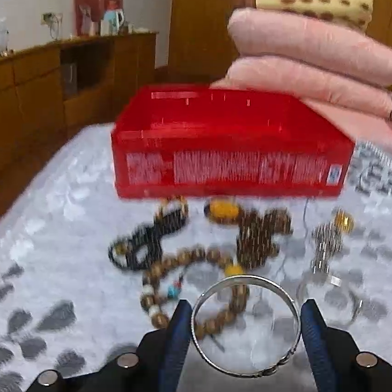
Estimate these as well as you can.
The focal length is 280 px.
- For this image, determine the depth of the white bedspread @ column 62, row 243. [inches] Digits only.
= 8.8
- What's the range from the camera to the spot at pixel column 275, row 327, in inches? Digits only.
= 6.3
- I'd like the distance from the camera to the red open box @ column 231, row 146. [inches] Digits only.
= 9.9
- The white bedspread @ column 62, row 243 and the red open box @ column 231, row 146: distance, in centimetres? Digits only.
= 17.1
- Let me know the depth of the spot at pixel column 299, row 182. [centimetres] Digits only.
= 27.6
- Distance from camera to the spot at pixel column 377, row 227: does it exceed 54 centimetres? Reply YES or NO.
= NO
